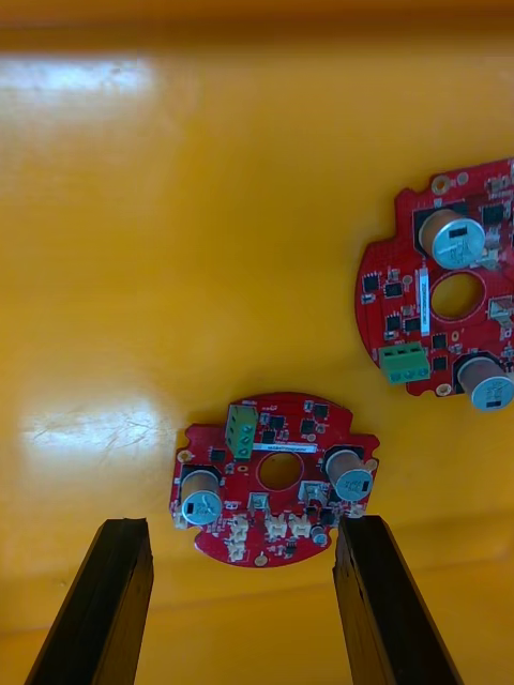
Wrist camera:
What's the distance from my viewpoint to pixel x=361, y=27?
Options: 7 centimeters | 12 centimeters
12 centimeters

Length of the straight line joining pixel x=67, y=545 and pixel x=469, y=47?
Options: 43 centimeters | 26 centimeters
26 centimeters

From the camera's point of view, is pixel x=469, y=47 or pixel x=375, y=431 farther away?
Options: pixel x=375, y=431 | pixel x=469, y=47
pixel x=375, y=431

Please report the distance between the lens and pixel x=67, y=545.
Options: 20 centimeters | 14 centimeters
20 centimeters

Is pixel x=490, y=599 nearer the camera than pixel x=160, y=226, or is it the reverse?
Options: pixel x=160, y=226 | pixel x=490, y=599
pixel x=160, y=226

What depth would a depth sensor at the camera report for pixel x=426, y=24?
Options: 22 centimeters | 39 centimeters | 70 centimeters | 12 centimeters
12 centimeters

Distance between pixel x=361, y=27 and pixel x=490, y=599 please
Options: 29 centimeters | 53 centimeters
29 centimeters

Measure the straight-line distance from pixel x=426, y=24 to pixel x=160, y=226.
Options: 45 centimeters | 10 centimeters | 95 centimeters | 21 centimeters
10 centimeters

